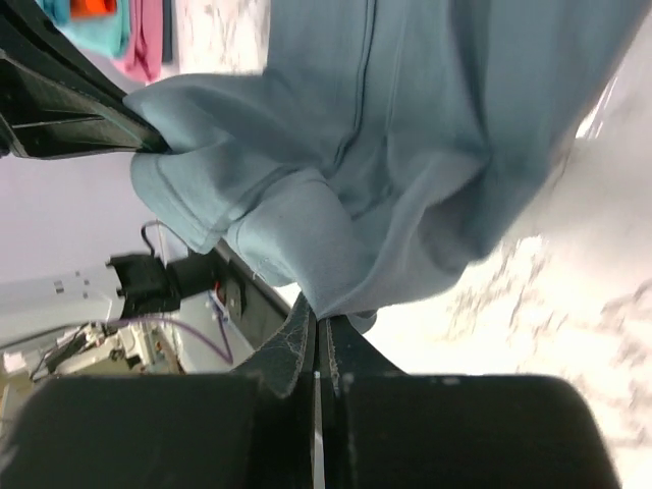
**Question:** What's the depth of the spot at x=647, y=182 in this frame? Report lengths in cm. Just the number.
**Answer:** 15.8

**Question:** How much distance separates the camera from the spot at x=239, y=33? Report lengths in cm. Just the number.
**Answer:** 37.4

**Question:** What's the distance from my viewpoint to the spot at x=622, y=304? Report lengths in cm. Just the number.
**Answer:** 17.8

